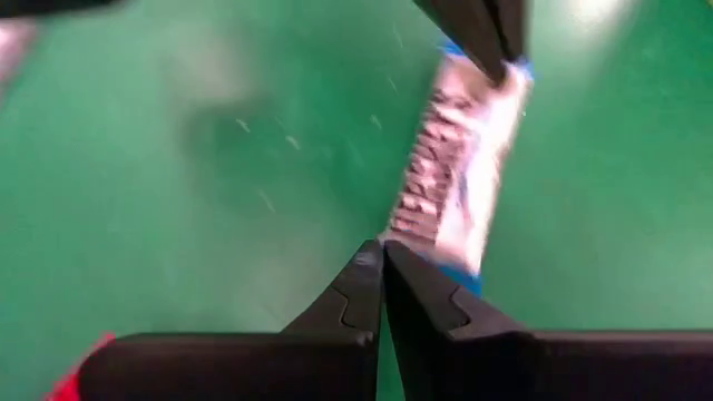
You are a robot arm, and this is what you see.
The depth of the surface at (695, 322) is 0.11m.
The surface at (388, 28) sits 0.15m from the camera.
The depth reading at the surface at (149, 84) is 0.15m.
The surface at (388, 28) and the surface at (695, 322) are 0.15m apart.
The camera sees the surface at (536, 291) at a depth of 0.11m.
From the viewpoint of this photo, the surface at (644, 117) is 0.13m away.
